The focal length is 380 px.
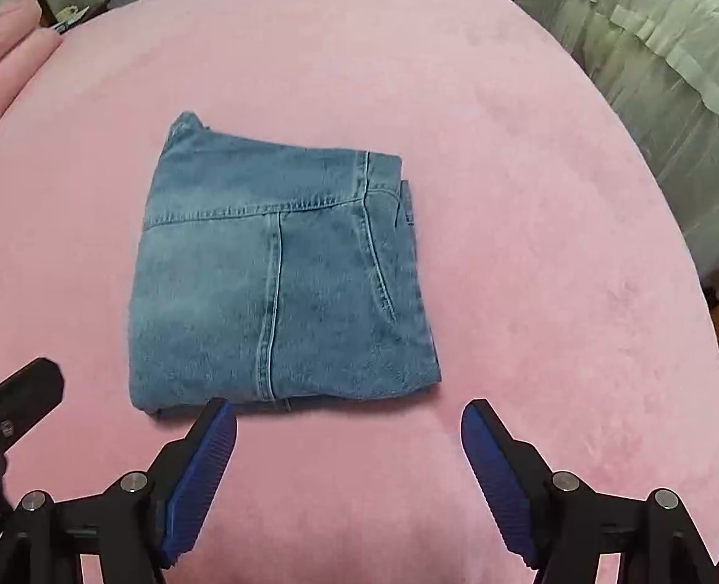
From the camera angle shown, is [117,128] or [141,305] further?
[117,128]

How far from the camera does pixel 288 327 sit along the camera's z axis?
0.324 m

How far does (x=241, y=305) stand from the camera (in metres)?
0.336

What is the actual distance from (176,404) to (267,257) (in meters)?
0.161

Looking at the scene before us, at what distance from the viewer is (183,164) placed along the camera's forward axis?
41.6 cm

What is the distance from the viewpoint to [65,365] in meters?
0.325

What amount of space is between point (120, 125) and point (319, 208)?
1.410ft

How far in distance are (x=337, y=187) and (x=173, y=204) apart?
189 mm

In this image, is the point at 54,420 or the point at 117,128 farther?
the point at 117,128

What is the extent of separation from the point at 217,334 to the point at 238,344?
0.024m

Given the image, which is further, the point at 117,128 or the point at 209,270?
the point at 117,128

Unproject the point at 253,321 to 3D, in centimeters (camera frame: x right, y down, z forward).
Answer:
(-9.4, 2.6, 32.8)

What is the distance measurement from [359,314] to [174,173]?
293mm

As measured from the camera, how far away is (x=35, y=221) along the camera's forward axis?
1.409ft

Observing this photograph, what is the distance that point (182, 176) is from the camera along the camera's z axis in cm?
40.8

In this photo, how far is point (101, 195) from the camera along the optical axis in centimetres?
43.2

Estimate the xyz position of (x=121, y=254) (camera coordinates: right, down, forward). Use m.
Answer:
(-0.279, -0.048, 0.386)

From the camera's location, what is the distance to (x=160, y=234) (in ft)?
1.233

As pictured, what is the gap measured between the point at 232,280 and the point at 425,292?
0.591 ft

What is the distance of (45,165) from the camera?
1.615 feet

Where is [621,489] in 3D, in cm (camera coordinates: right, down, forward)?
(23.9, 17.2, 24.7)
